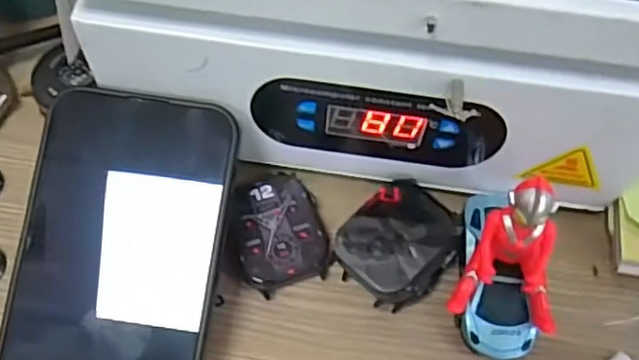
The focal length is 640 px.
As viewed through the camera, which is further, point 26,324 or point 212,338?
point 212,338

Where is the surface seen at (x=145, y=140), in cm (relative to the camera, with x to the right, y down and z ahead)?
(-6.7, -1.5, 24.4)

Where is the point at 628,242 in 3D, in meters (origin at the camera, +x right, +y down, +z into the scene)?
(0.127, 0.026, 0.261)

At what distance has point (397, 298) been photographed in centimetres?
25.1

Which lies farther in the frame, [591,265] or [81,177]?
[591,265]

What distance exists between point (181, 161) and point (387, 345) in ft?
0.37

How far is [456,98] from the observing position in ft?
0.69

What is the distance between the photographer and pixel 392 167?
278 mm

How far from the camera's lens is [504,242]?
0.24 m

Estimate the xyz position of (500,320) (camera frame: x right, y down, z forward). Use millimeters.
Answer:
(73, 57, 256)

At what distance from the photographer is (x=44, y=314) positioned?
0.759 ft

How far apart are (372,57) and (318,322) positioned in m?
0.11

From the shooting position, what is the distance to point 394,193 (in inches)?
10.48

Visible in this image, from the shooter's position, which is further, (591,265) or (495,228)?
(591,265)

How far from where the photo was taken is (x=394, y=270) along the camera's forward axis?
0.25 m

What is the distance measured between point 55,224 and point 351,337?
4.87 inches

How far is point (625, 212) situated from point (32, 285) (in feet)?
0.78

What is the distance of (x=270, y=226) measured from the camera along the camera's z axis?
268mm

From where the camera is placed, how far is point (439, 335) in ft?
0.86

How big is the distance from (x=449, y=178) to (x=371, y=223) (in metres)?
0.05

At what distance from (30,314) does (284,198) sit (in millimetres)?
108
